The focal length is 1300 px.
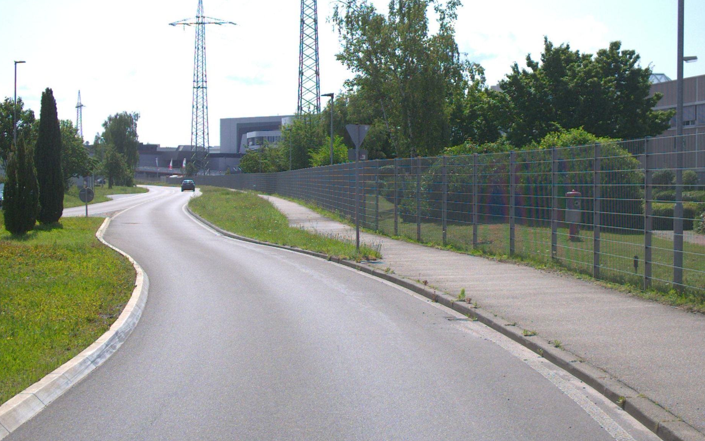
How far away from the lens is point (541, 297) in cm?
1762

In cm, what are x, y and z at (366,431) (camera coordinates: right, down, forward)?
(9, 136, 844)

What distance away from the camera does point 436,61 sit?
156 feet

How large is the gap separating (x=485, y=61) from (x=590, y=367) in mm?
37685

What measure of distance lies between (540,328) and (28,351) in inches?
220

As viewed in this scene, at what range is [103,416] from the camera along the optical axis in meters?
8.92

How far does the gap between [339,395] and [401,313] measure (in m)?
6.83

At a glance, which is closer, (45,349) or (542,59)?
(45,349)

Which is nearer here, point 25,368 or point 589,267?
point 25,368

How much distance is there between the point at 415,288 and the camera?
20.4 m

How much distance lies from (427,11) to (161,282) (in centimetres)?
2921

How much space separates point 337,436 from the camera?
8.45m

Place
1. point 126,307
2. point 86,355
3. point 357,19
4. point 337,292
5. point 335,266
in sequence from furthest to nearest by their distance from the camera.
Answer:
1. point 357,19
2. point 335,266
3. point 337,292
4. point 126,307
5. point 86,355

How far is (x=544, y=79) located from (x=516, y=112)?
237cm

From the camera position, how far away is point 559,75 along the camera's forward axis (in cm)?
6546

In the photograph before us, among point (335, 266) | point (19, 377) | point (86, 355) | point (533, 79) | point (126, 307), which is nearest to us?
point (19, 377)

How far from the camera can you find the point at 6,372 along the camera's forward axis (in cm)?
1017

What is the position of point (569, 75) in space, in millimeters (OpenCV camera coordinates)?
(10816, -7207, 65114)

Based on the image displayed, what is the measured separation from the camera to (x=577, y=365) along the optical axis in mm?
11339

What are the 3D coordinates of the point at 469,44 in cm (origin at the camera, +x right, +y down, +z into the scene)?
(428, -641, 4788)

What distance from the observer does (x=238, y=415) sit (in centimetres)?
910

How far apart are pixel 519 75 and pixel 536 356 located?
5640cm

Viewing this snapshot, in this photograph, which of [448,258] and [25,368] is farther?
[448,258]
